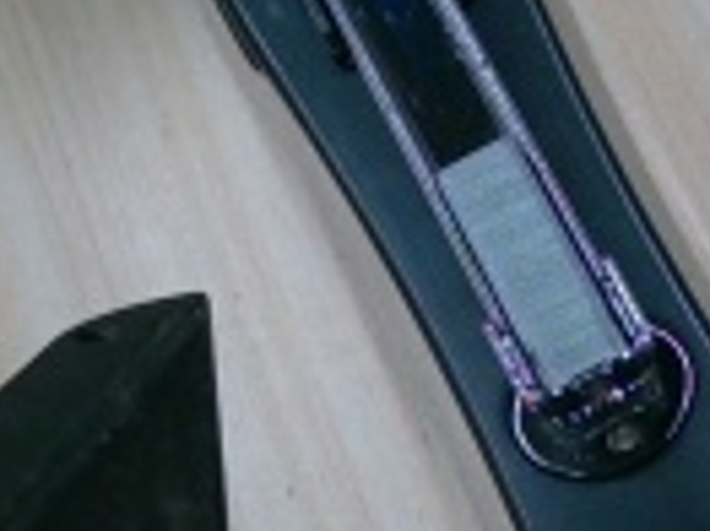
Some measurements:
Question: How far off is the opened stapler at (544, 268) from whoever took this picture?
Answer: about 15.1 centimeters

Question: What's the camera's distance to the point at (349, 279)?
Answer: about 20.4 centimeters

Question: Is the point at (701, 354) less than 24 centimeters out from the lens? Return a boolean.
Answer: true

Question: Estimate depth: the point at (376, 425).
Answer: about 19.5 centimeters

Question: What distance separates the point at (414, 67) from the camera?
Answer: about 17.4 centimeters

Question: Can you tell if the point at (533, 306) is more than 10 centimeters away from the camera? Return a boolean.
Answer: true

